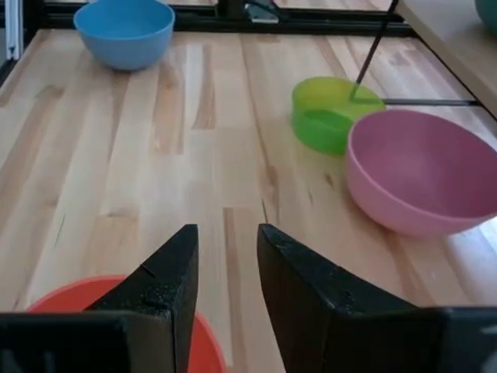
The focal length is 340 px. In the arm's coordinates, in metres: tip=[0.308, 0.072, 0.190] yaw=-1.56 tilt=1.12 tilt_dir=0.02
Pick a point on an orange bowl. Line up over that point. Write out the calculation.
Orange bowl: at (75, 295)
Spot straight below the gripper: (220, 363)
Gap right in the image ~ -0.098 m
Gap up in the image ~ 0.041 m
Image right, in the arm's axes = (cos(yaw), sin(yaw)) = (cos(-1.56), sin(-1.56)) = (0.011, -1.000)
Image up, in the arm's axes = (-sin(yaw), cos(yaw)) = (1.000, 0.011)
Move = gap right * image right + gap up * image up = -0.098 * (0.011, -1.000) + 0.041 * (1.000, 0.011) = (0.040, 0.098) m
Target = tip + move = (0.308, 0.072) + (0.040, 0.098) = (0.348, 0.170) m
Distance to move = sqrt(0.040**2 + 0.098**2) = 0.106 m
Lined up before moving (within 0.02 m)? 0.106 >= 0.02, so no
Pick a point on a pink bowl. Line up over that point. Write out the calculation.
Pink bowl: at (431, 185)
Spot straight below the gripper: (220, 363)
Gap right in the image ~ 0.242 m
Gap up in the image ~ 0.196 m
Image right, in the arm's axes = (cos(yaw), sin(yaw)) = (cos(-1.56), sin(-1.56)) = (0.011, -1.000)
Image up, in the arm's axes = (-sin(yaw), cos(yaw)) = (1.000, 0.011)
Move = gap right * image right + gap up * image up = 0.242 * (0.011, -1.000) + 0.196 * (1.000, 0.011) = (0.199, -0.240) m
Target = tip + move = (0.308, 0.072) + (0.199, -0.240) = (0.507, -0.168) m
Distance to move = sqrt(0.199**2 + (-0.240)**2) = 0.312 m
Lined up before moving (within 0.02 m)? 0.312 >= 0.02, so no
